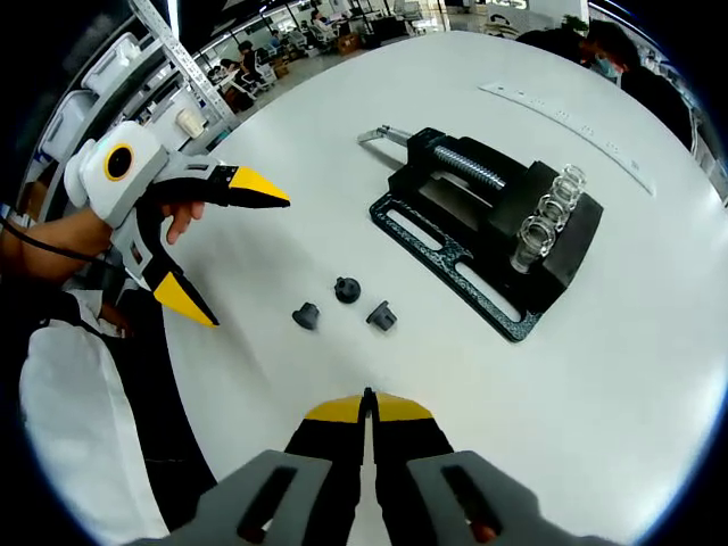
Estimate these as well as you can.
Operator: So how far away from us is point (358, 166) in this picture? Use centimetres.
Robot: approximately 22.8 centimetres
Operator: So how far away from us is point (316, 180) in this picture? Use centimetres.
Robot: approximately 23.9 centimetres
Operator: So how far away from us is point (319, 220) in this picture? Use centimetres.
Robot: approximately 21.3 centimetres
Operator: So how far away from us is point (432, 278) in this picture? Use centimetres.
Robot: approximately 16.2 centimetres
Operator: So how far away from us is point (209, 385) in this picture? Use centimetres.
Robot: approximately 18.2 centimetres
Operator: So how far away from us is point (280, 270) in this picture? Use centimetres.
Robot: approximately 20.4 centimetres
